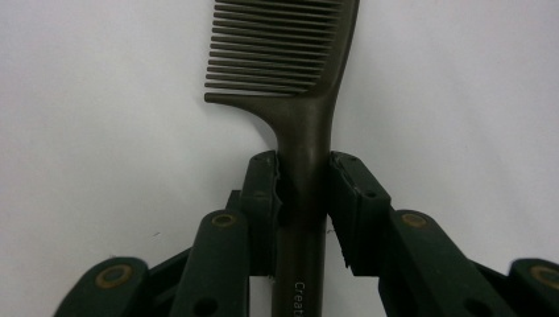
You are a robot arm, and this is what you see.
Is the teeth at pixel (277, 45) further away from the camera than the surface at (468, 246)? no
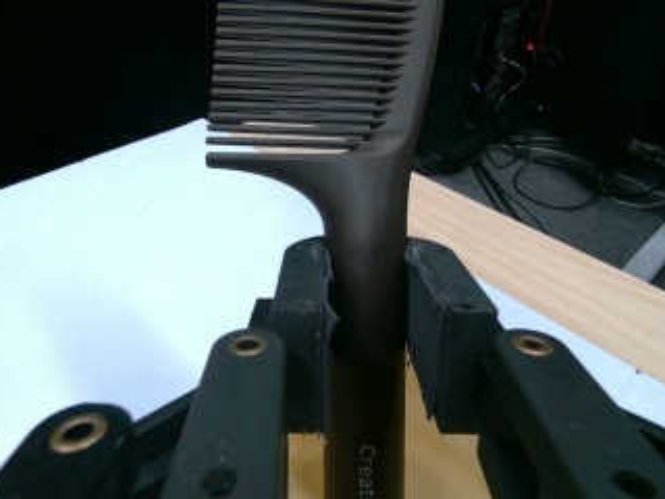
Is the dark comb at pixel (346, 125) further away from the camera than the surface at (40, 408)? no
